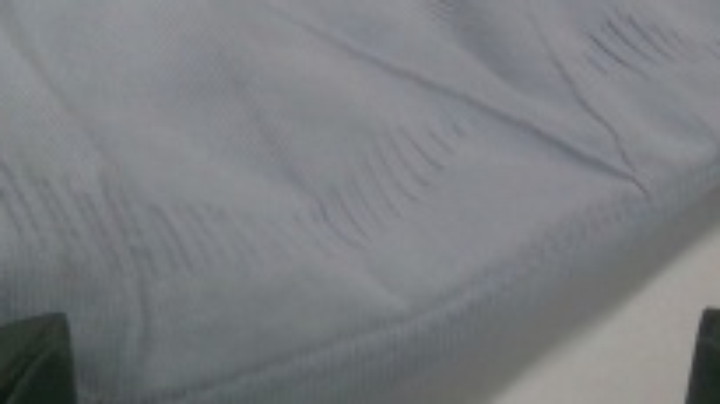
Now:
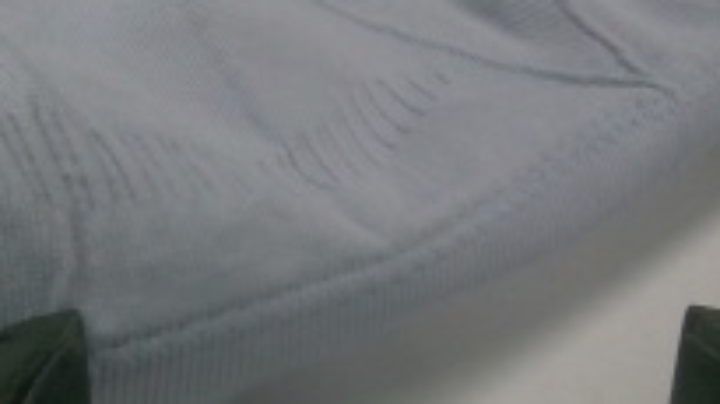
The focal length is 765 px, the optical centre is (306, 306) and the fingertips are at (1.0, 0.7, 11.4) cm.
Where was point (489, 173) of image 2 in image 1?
[499, 242]
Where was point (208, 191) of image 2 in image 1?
[253, 258]
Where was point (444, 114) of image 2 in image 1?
[461, 169]
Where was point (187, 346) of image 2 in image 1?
[235, 396]
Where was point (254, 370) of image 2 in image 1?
out of view
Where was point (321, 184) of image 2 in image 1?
[351, 241]
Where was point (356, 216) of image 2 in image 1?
[381, 277]
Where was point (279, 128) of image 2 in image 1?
[312, 182]
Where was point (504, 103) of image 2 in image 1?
[511, 161]
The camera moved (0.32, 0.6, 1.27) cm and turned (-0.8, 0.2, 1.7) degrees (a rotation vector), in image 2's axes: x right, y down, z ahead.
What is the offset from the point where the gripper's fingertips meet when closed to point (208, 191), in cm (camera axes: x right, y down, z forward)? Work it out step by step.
In image 1: (253, 258)
Lens distortion: small
Corrected for the turn = (253, 258) rotated by (0.8, -0.2, -1.7) degrees = (249, 249)
Parallax in y = 249 - 191 = 58 px
Pixels from centre = 249 - 306 = -57 px
Depth = (focal length * move down - pixels from centre * move ahead) / parallax = (765 * 0.6 - (-57) * 1.27) / 58 = (459 - (-72.39)) / 58 = 531.39 / 58 = 9.2 cm
Right of the camera = (x - centre x) * depth / focal length = (208 - 306) * 9.2 / 765 = -1.2 cm
Down from the camera = (y - centre y) * depth / focal length = (191 - 306) * 9.2 / 765 = -1.4 cm
Offset = (right, down, depth) - fingertips = (-1.2, -1.4, 9.2) - (1.0, 0.7, 11.4) = (-2.2, -2.1, -2.2) cm
Would closing now pinch that exact spot? no
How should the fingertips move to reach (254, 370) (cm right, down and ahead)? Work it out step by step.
In image 1: out of view, so can't triangulate
Depth by eye ~ 10.8 cm
Right of the camera = (x - centre x) * depth / focal length = (254 - 306) * 10.8 / 765 = -0.7 cm
Down from the camera = (y - centre y) * depth / focal length = (370 - 306) * 10.8 / 765 = 0.9 cm
Offset = (right, down, depth) - fingertips = (-0.7, 0.9, 10.8) - (1.0, 0.7, 11.4) = (-1.7, 0.2, -0.6) cm
Would closing now pinch that exact spot? yes
